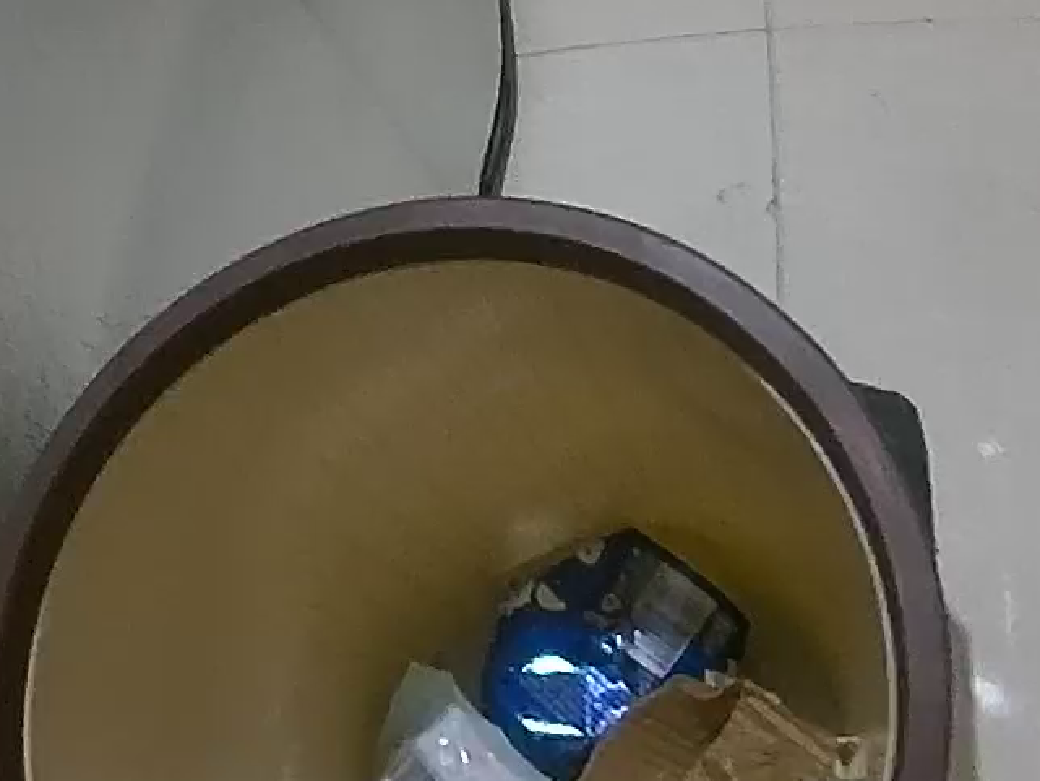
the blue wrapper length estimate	0.098 m
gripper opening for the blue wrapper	0.069 m
